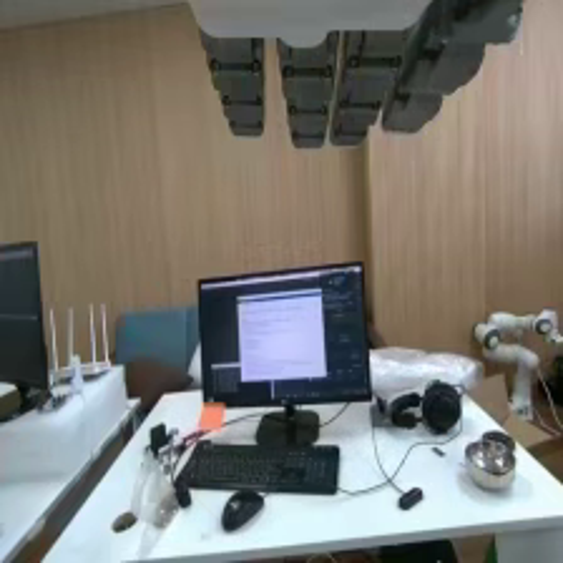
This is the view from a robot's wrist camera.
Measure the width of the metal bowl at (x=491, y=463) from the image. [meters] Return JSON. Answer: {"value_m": 0.106}
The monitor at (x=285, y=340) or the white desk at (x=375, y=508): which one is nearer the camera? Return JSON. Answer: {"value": "white desk"}
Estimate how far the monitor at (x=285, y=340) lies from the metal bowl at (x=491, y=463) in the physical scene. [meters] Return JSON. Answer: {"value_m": 0.602}
